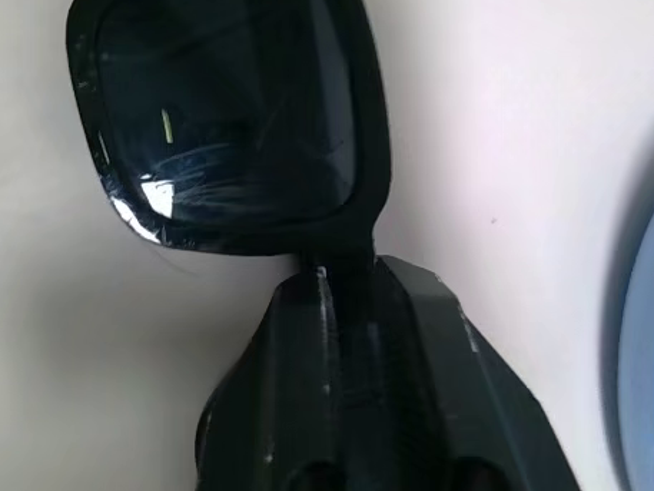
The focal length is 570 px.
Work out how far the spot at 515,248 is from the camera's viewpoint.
14.4 cm.
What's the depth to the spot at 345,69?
Approximately 9.4 cm.
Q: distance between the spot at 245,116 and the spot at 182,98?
I'd say 1.0 cm.
